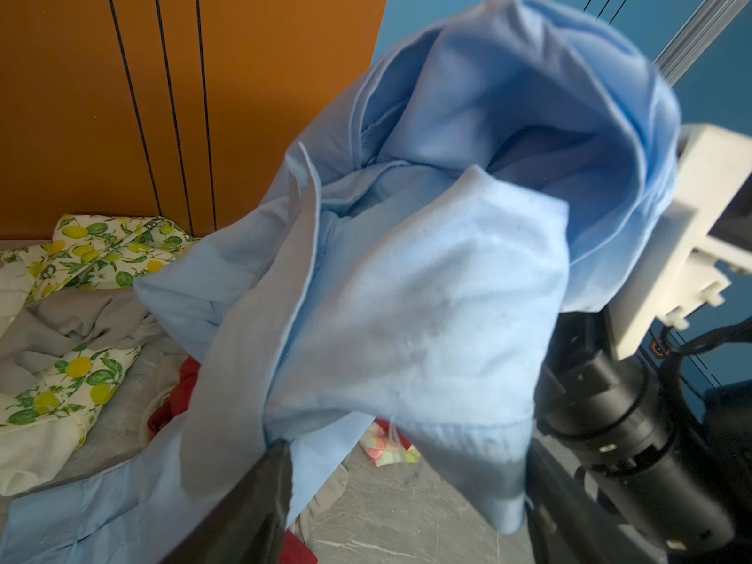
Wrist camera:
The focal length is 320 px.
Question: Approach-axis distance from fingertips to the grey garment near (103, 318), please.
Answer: approximately 23.6 cm

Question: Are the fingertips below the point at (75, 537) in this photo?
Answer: no

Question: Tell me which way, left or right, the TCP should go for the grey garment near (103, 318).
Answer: left

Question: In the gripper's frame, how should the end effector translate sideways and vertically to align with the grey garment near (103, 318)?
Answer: left by 33.4 cm, then down by 10.8 cm

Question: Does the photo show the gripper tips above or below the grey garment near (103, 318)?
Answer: below

